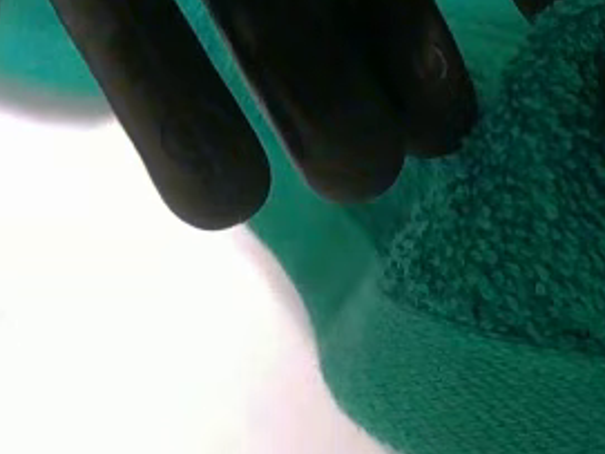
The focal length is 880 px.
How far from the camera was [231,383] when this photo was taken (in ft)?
0.672

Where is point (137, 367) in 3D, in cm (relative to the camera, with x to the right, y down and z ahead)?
(-3.9, 3.4, 22.2)

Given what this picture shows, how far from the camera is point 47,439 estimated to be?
227 mm

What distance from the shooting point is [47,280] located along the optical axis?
0.842 feet

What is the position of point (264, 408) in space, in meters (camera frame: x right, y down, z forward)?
(-0.008, 0.040, 0.197)

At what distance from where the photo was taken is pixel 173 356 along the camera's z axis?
21.8 cm

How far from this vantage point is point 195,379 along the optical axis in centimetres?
21.1

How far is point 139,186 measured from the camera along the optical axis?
0.837 feet

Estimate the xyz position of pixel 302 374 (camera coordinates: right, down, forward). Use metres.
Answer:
(0.001, 0.032, 0.196)

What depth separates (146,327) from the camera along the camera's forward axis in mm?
227

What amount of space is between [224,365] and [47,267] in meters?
0.076

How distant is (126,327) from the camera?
230 millimetres

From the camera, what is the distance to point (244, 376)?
8.02 inches
